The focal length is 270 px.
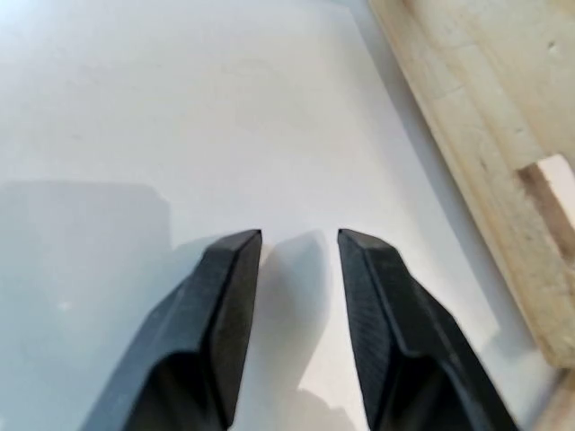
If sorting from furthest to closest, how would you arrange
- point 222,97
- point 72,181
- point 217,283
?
point 222,97
point 72,181
point 217,283

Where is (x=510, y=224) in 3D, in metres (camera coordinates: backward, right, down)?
(-0.127, 0.102, -0.002)

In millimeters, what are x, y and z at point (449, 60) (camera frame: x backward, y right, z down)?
(-130, 75, -80)

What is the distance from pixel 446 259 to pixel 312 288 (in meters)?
0.079

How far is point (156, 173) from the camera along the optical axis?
4.01 inches

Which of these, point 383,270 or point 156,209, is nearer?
point 383,270

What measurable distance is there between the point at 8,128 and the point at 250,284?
0.325ft

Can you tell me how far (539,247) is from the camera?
0.118m

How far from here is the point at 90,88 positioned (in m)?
0.105

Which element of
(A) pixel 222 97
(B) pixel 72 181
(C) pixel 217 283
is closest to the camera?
(C) pixel 217 283

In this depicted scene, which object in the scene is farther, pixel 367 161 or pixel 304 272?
pixel 367 161

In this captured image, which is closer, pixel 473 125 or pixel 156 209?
pixel 156 209

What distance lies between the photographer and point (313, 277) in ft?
0.358

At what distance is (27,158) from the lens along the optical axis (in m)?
0.090

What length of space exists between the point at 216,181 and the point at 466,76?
4.87 inches

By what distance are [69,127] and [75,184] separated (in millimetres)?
23

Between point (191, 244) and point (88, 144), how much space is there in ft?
0.170

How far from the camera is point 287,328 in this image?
0.099 metres

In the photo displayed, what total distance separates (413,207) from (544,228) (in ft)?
0.173

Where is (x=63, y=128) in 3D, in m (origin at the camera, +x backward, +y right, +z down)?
(-0.097, -0.081, -0.035)

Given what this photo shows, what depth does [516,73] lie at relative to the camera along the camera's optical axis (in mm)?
110

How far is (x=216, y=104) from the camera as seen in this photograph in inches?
4.84

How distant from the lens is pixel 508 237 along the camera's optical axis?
0.422ft
